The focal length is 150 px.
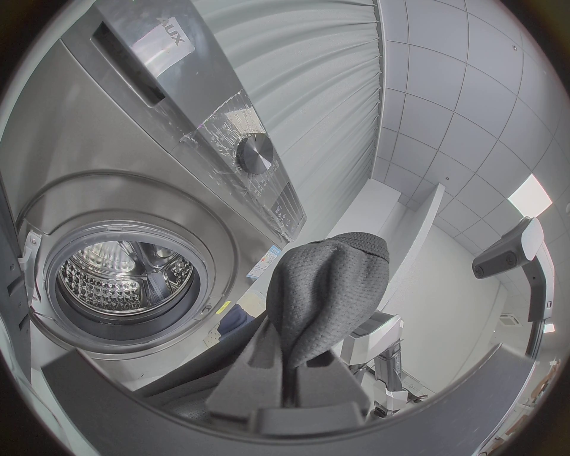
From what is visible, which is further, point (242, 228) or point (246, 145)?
point (242, 228)

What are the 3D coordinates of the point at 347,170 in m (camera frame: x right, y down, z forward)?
(0.774, -0.705, 1.756)

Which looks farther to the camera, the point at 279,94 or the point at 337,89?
the point at 337,89

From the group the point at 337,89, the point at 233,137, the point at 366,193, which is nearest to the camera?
the point at 233,137

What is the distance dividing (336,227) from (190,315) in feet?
8.410

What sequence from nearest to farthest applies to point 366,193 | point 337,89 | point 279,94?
point 279,94
point 337,89
point 366,193

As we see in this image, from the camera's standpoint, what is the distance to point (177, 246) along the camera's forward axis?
20.2 cm

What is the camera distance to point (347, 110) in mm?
1106

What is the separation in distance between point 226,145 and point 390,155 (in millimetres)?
2804

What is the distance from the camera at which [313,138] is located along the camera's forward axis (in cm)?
101.6

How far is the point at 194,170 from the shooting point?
163mm

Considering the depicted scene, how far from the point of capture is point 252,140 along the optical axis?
0.610 feet

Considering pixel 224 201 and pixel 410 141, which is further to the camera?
pixel 410 141

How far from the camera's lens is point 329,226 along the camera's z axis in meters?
2.345

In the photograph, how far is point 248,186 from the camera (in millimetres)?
228

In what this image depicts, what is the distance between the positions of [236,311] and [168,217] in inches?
23.72

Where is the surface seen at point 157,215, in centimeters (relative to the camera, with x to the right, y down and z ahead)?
(-16.7, -1.5, 16.7)

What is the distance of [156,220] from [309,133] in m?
1.079

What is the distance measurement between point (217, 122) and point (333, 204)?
6.573 ft

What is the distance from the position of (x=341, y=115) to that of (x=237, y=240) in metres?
1.403

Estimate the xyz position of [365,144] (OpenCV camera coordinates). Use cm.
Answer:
(109.4, -112.7, 178.4)

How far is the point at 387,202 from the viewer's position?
8.298ft

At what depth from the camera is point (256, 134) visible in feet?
0.611
